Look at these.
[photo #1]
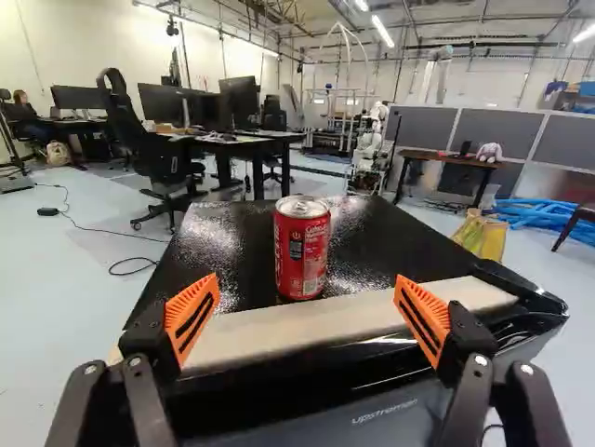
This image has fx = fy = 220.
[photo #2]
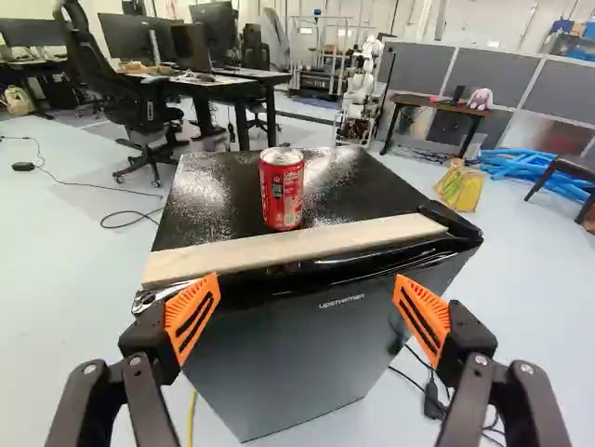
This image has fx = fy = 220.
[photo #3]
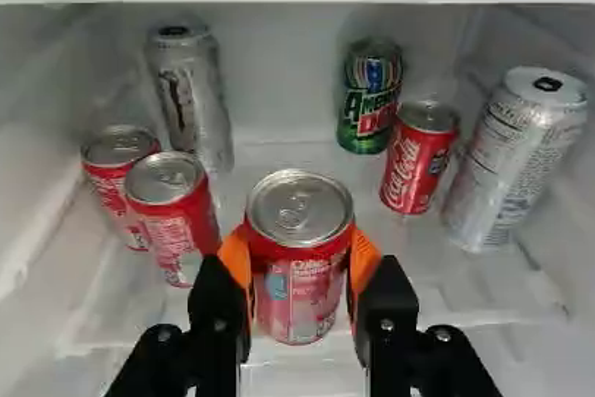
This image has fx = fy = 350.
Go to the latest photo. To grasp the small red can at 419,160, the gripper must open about 57 millimetres.
